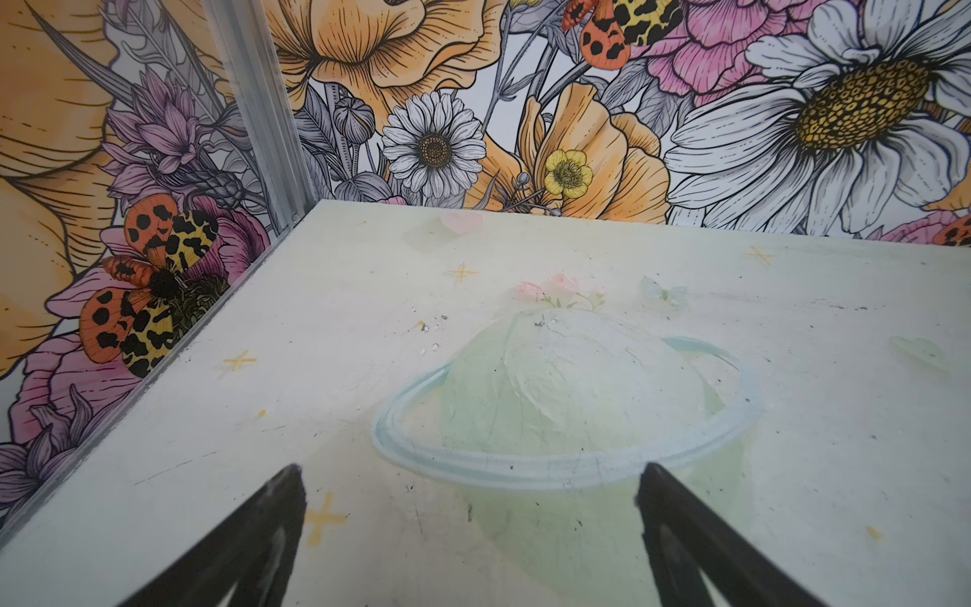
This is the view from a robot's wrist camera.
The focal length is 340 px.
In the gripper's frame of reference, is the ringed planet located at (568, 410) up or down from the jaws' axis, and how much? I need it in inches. 3.5 inches down.
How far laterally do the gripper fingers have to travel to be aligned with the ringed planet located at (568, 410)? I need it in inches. 2.6 inches right.
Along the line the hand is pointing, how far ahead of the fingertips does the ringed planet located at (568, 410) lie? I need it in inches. 4.6 inches.
